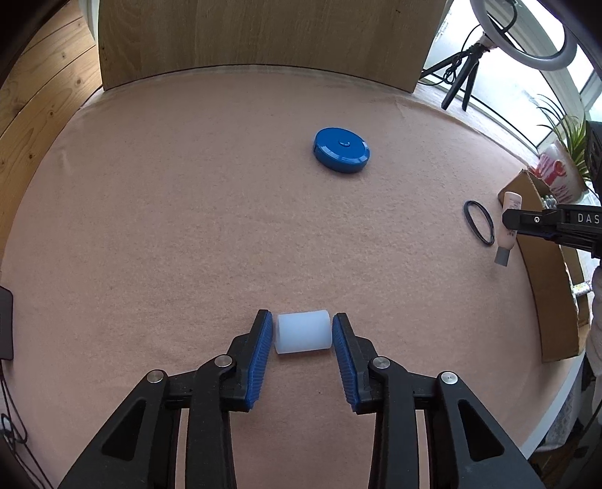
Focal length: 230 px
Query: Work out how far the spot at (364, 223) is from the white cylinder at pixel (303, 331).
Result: 9.1 cm.
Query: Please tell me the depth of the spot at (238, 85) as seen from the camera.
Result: 21.7 cm.
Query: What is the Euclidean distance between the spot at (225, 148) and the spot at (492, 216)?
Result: 30.4 cm.
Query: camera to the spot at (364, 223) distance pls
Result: 16.3 cm.
